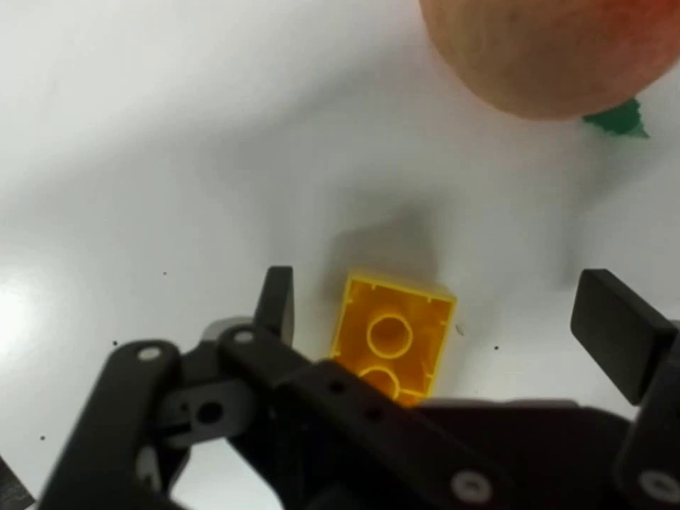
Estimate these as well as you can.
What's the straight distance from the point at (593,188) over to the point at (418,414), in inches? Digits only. 5
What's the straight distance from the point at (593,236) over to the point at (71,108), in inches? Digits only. 7
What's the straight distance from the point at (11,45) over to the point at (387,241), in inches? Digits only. 5
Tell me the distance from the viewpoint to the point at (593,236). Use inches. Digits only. 7
